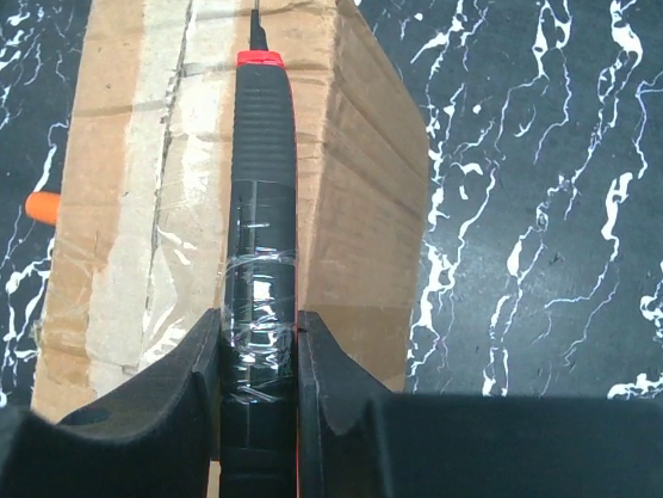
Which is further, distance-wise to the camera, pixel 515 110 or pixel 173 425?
pixel 515 110

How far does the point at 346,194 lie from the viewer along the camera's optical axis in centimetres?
23.1

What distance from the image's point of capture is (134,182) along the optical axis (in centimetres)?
21.8

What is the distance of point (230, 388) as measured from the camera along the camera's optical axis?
112 mm

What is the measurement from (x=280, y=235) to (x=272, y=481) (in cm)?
5.5

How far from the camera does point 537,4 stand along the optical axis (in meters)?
0.42

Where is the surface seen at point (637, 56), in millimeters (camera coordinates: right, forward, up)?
(233, 416, 146)

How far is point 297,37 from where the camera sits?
0.21 meters

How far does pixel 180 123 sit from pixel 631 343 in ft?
1.18

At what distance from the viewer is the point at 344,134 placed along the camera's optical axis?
0.22 meters

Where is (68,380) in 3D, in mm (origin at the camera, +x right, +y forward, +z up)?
(-119, 222, -59)

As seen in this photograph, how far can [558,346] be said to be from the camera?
40.1 cm

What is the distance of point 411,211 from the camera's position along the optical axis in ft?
1.22

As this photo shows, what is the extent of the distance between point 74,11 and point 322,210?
40.0cm

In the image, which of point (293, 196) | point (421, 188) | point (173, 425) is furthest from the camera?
point (421, 188)

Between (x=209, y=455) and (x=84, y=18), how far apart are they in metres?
0.48

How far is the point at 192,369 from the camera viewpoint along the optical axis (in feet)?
0.32

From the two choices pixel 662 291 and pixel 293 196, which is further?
pixel 662 291

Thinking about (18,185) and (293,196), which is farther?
(18,185)

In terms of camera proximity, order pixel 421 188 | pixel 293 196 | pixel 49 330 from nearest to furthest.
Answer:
pixel 293 196, pixel 49 330, pixel 421 188

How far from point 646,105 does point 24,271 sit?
530 millimetres

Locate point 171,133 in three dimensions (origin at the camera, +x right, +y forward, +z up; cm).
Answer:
(-6.8, 21.3, 4.9)

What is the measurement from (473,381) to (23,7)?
0.52 m
